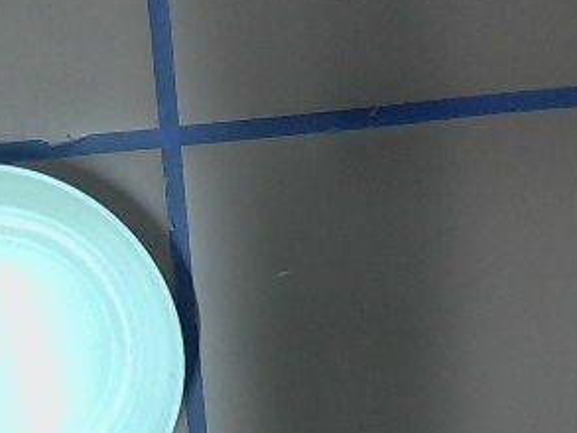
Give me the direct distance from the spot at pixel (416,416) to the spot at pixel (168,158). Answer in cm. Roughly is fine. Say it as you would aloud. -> Eighteen centimetres.
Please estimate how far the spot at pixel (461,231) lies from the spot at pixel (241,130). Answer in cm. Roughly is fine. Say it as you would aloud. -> Twelve centimetres.
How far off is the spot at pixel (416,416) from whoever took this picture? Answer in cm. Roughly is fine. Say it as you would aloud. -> Forty-eight centimetres.
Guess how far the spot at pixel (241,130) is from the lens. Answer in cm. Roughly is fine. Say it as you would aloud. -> Forty-five centimetres.
